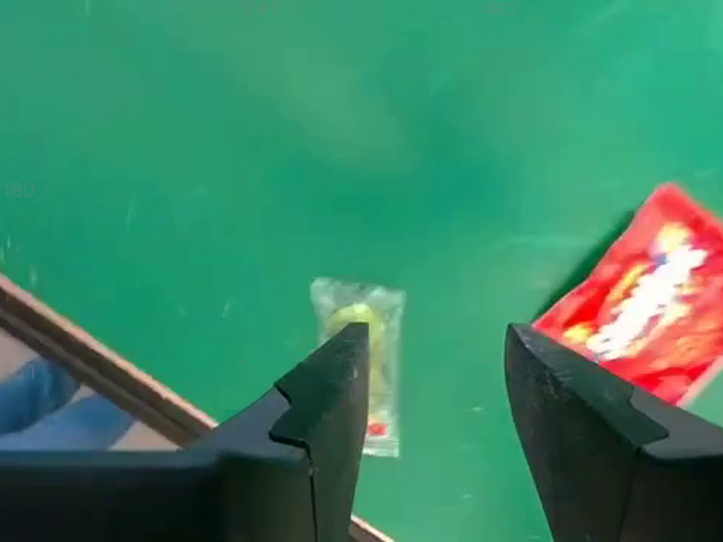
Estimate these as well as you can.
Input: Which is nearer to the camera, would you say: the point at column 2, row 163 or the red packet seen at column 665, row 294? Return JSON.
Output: {"estimate": "red packet seen at column 665, row 294"}
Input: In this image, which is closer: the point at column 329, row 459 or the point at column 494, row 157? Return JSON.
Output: {"estimate": "point at column 329, row 459"}
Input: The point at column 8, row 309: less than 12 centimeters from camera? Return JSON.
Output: {"estimate": false}
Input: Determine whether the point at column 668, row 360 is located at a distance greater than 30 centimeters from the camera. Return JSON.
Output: {"estimate": false}
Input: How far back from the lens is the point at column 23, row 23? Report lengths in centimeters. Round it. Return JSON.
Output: {"estimate_cm": 21}
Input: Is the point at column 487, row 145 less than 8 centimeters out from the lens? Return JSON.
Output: {"estimate": false}
